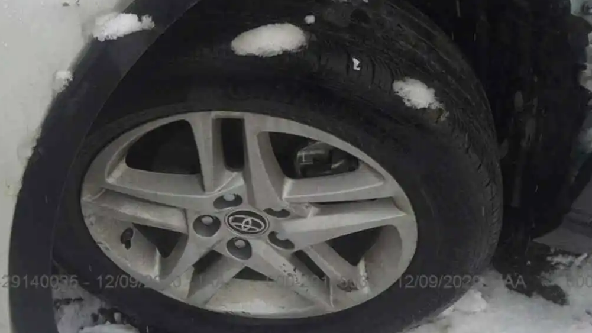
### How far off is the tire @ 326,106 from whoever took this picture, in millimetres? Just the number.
1493

